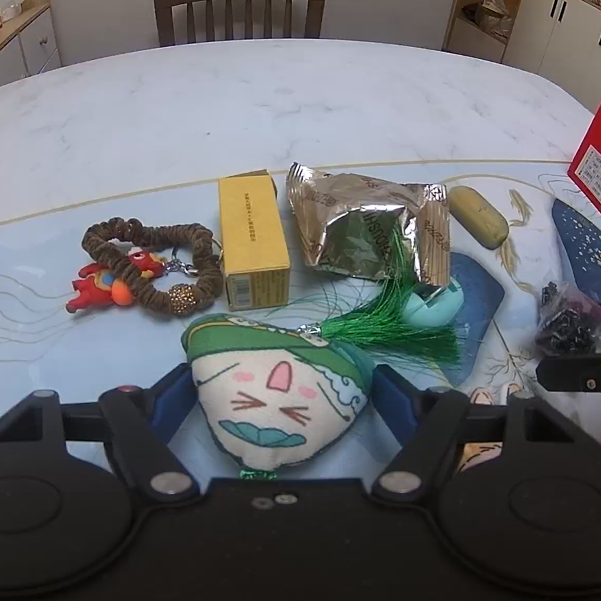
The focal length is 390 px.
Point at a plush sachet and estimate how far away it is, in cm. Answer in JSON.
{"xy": [278, 394], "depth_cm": 12.5}
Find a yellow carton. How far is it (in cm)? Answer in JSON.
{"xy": [252, 243], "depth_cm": 18.4}
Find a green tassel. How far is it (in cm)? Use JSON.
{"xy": [390, 332], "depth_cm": 18.3}
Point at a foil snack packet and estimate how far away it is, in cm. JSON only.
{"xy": [364, 228], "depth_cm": 18.6}
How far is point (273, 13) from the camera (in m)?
0.90
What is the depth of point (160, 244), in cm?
21.4
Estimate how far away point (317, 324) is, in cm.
19.2
